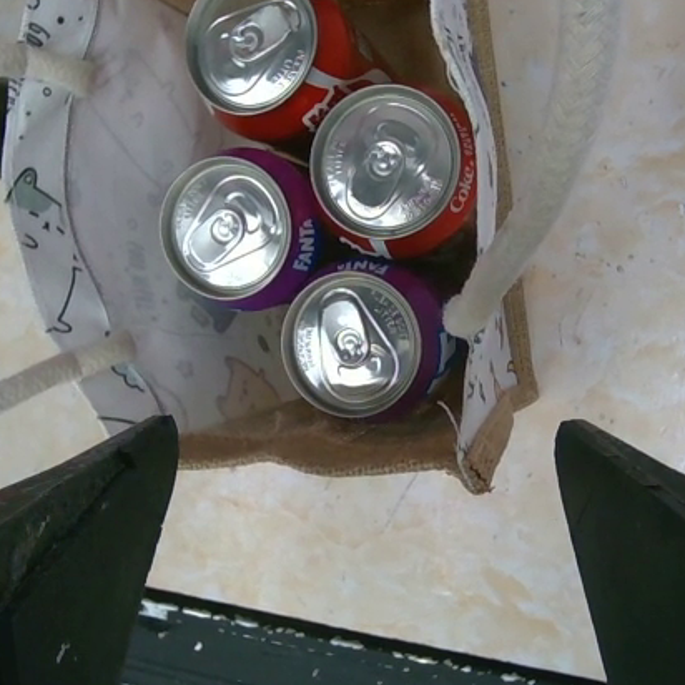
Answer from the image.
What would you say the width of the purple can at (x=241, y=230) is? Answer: Width-wise, the purple can at (x=241, y=230) comes in at 61 millimeters.
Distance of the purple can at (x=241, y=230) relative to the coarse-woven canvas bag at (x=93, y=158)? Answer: The estimated distance from the purple can at (x=241, y=230) to the coarse-woven canvas bag at (x=93, y=158) is 79 millimeters.
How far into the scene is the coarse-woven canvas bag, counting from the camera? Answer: The coarse-woven canvas bag sits 270 millimeters from the camera.
